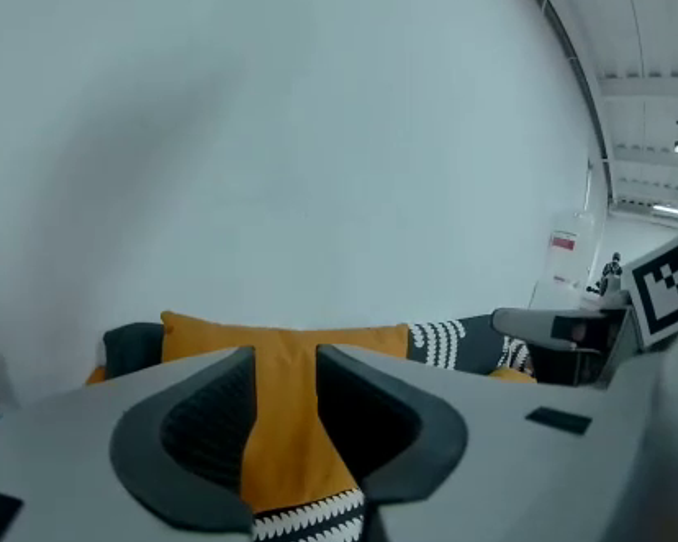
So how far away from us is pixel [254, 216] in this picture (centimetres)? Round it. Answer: 45 cm
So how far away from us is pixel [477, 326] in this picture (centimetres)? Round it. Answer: 101 cm
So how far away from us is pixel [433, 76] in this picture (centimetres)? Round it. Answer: 58 cm
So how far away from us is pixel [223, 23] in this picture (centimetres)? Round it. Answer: 28 cm
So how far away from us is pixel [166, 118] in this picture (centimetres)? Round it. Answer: 30 cm
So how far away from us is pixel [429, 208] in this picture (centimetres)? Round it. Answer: 71 cm
